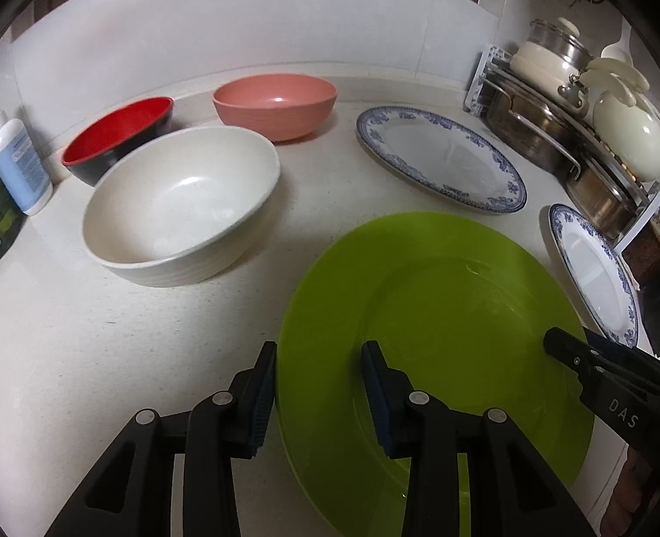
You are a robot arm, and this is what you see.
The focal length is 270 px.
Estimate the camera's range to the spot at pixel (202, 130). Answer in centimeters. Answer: About 16.0 cm.
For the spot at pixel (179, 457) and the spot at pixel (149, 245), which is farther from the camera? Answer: It's the spot at pixel (149, 245).
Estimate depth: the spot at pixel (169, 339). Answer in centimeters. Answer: Depth: 12.6 cm.
